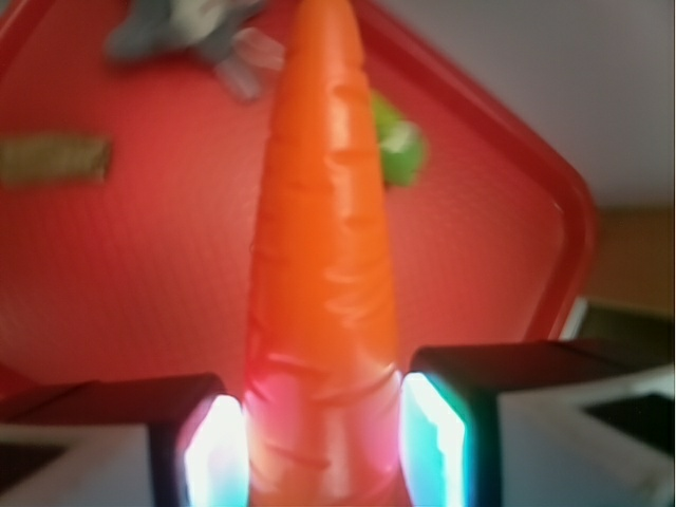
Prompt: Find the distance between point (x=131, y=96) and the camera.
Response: 179 mm

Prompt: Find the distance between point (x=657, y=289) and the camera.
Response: 210 mm

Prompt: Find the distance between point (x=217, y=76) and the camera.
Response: 188 mm

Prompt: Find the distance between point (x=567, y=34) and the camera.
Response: 168 mm

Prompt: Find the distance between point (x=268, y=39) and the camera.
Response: 192 mm

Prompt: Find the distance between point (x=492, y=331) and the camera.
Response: 252 mm

